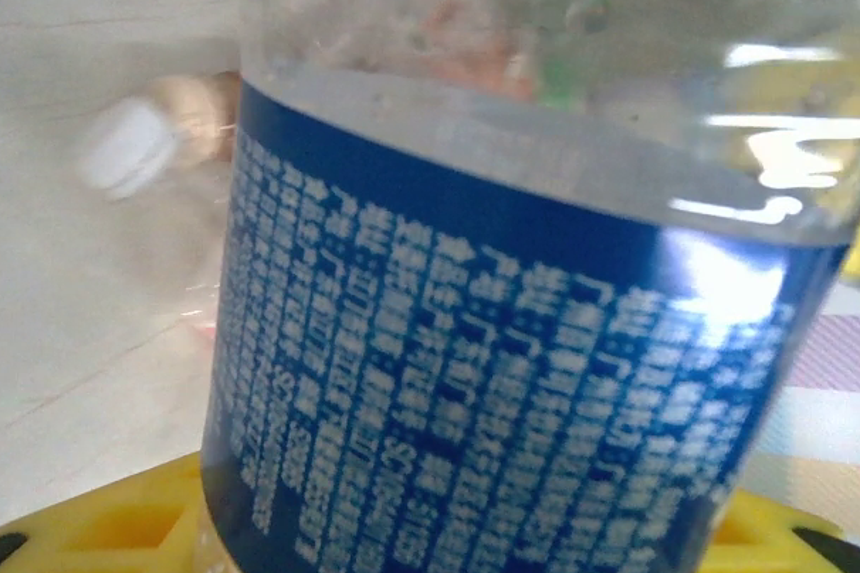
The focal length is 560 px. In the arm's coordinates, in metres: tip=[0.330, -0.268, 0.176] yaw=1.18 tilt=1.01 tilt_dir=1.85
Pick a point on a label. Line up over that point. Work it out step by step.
Label: at (520, 386)
Going straight down, the gripper lands at: (42, 393)
Offset right in the picture ≈ -0.032 m, ignoring height (the point only appears right of the landing spot because of the viewpoint)
Offset up in the picture ≈ 0.020 m
Picture right, in the arm's axes = (cos(yaw), sin(yaw)) = (cos(1.18), sin(1.18)) = (0.381, 0.925)
Picture up, in the arm's axes = (-sin(yaw), cos(yaw)) = (-0.925, 0.381)
Move = offset right × picture right + offset up × picture up = -0.032 × (0.381, 0.925) + 0.020 × (-0.925, 0.381) = (-0.031, -0.022) m
Goal = tip + move = (0.330, -0.268) + (-0.031, -0.022) = (0.299, -0.290) m
Distance to move = √((-0.031)² + (-0.022)²) = 0.038 m
Already lined up (within 0.02 m)? 0.038 ≥ 0.02, so no
